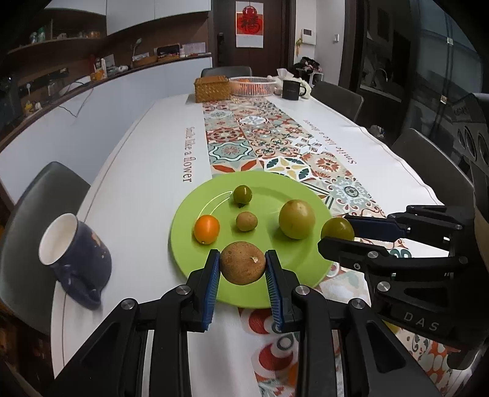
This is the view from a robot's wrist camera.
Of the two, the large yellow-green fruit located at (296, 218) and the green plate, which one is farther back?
The green plate
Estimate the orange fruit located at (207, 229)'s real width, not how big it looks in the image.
3.2 centimeters
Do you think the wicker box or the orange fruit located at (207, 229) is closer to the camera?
The orange fruit
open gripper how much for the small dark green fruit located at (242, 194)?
2.9 centimeters
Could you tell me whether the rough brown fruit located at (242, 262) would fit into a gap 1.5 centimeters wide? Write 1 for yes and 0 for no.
0
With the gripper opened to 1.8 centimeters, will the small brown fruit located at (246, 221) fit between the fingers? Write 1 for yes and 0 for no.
0
